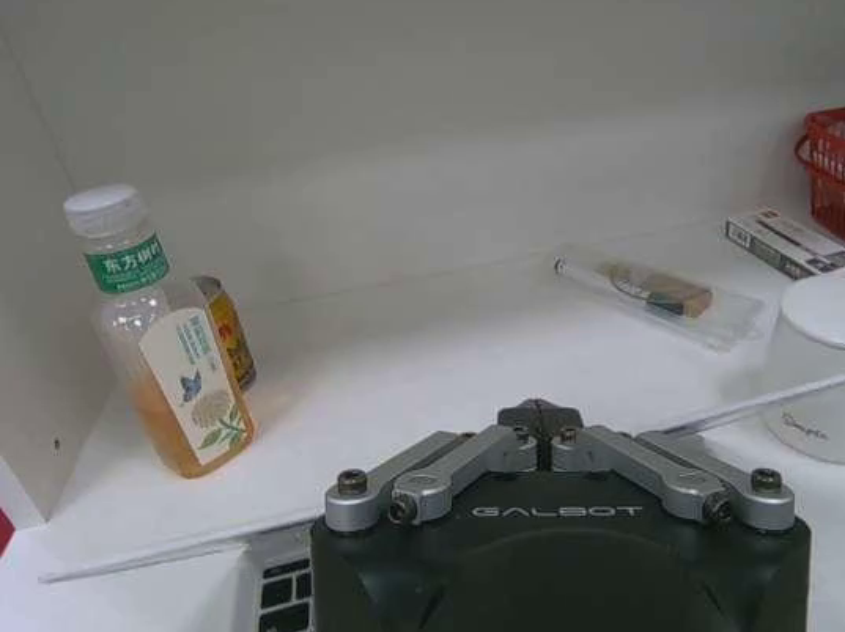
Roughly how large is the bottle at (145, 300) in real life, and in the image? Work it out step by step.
True span ≈ 20.6 cm
Opposite edges: (97, 188), (216, 467)
Span in pixels = sqrt((216 - 97)^2 + (467 - 188)^2) = 303 px
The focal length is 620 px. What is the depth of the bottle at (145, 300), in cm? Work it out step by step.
Depth = focal length * true span / span in pixels = 620 * 20.6 / 303 = 42.2 cm
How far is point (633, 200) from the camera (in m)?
0.69
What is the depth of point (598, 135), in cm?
64.4
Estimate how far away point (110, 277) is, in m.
0.37
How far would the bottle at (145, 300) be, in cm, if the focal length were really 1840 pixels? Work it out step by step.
Depth = focal length * true span / span in pixels = 1840 * 20.6 / 303 = 125.1 cm
